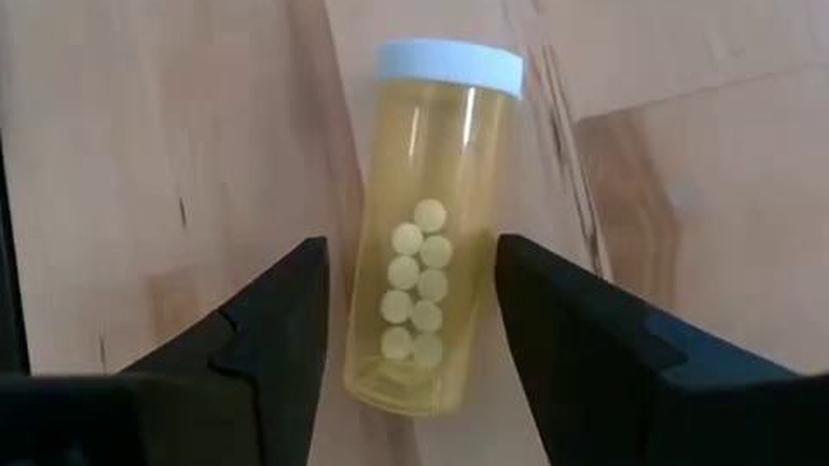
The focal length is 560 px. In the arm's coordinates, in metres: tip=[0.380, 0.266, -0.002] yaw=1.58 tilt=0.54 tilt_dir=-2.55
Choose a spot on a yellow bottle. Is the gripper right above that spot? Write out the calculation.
Yellow bottle: at (423, 232)
Going straight down, the gripper lands at: (425, 257)
Gap right in the image: about 0.000 m
Gap up in the image: about 0.005 m
Image right, in the arm's axes = (cos(yaw), sin(yaw)) = (cos(1.58), sin(1.58)) = (-0.009, 1.000)
Image up, in the arm's axes = (-sin(yaw), cos(yaw)) = (-1.000, -0.009)
Move = gap right * image right + gap up * image up = 0.000 * (-0.009, 1.000) + 0.005 * (-1.000, -0.009) = (-0.005, 0.000) m
New position = tip + move = (0.380, 0.266) + (-0.005, 0.000) = (0.375, 0.266) m
Length of the move = sqrt((-0.005)^2 + 0.000^2) = 0.005 m
Lined up (within 0.02 m)? 0.005 < 0.02, so yes
